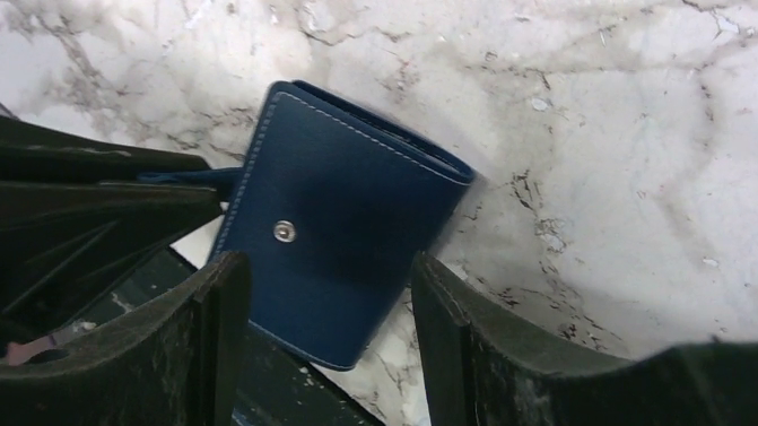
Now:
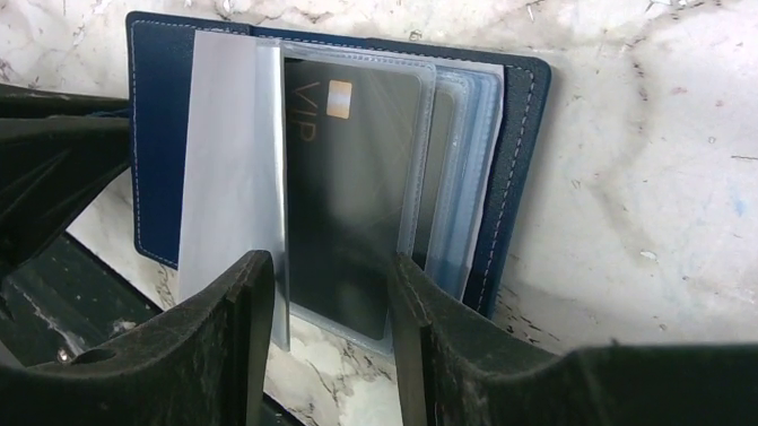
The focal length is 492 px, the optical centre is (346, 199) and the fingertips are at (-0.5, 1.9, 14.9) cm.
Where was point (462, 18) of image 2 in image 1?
[536, 41]
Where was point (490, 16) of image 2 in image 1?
[564, 40]
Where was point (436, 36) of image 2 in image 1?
[511, 57]
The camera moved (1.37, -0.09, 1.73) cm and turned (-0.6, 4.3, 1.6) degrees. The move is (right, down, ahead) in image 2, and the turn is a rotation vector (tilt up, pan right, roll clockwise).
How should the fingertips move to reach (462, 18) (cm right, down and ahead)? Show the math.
In image 1: (536, 41)
Lens distortion: small
With the camera's turn undone = (536, 41) rotated by (0.6, -4.3, -1.6) degrees = (491, 35)
Parallax in x = 491 - 462 = 29 px
Pixels from centre = 491 - 346 = 145 px
Depth = (focal length · move right - pixels from centre · move ahead) / parallax = (492 · 1.37 - 145 · 1.73) / 29 = (674.04 - 250.85) / 29 = 423.19 / 29 = 14.6 cm
Right of the camera = (x - centre x) · depth / focal length = (462 - 346) · 14.6 / 492 = 3.4 cm
Down from the camera = (y - centre y) · depth / focal length = (18 - 199) · 14.6 / 492 = -5.4 cm
Offset = (right, down, depth) - fingertips = (3.4, -5.4, 14.6) - (-0.5, 1.9, 14.9) = (3.9, -7.3, -0.3) cm
Between the fingers? no
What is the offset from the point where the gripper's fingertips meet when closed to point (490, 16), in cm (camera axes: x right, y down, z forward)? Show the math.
In image 1: (564, 40)
Lens distortion: small
With the camera's turn undone = (564, 40) rotated by (0.6, -4.3, -1.6) degrees = (517, 34)
Parallax in x = 517 - 490 = 27 px
Pixels from centre = 517 - 346 = 171 px
Depth = (focal length · move right - pixels from centre · move ahead) / parallax = (492 · 1.37 - 171 · 1.73) / 27 = (674.04 - 295.83) / 27 = 378.21 / 27 = 14.0 cm
Right of the camera = (x - centre x) · depth / focal length = (490 - 346) · 14.0 / 492 = 4.1 cm
Down from the camera = (y - centre y) · depth / focal length = (16 - 199) · 14.0 / 492 = -5.2 cm
Offset = (right, down, depth) - fingertips = (4.1, -5.2, 14.0) - (-0.5, 1.9, 14.9) = (4.6, -7.1, -0.9) cm
Between the fingers? no
